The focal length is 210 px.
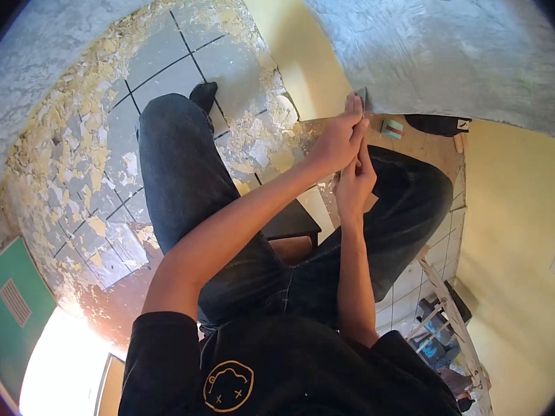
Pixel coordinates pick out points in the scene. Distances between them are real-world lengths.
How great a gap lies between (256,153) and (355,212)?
53.4cm

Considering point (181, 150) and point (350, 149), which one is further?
point (350, 149)

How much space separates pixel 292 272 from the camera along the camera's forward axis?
437 millimetres

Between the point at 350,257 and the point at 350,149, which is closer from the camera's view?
the point at 350,149

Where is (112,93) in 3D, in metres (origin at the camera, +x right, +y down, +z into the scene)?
(-0.657, -0.460, 0.562)

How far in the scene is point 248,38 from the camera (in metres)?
0.60

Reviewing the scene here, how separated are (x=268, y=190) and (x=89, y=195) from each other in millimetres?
921

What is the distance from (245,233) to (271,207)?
0.05m

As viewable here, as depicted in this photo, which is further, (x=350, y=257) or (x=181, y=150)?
(x=350, y=257)

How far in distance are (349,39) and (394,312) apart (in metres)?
1.69

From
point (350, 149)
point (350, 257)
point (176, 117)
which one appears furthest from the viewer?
point (350, 257)

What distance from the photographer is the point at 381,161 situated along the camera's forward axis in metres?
0.51

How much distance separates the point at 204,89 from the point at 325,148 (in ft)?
1.88

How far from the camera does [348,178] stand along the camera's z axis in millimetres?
326

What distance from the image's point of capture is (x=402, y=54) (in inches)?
7.16

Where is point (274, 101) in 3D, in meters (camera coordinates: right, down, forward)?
(-0.012, -0.393, 0.720)

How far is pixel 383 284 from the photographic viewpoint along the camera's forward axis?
40.6cm

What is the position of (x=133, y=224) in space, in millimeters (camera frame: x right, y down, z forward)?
(-638, 69, 790)

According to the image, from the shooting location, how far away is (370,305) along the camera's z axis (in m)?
0.35

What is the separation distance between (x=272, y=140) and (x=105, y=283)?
1.16 meters

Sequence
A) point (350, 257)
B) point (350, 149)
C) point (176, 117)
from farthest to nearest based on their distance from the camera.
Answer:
point (350, 257), point (350, 149), point (176, 117)

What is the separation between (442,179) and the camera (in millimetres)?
368

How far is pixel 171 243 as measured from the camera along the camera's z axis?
284 mm
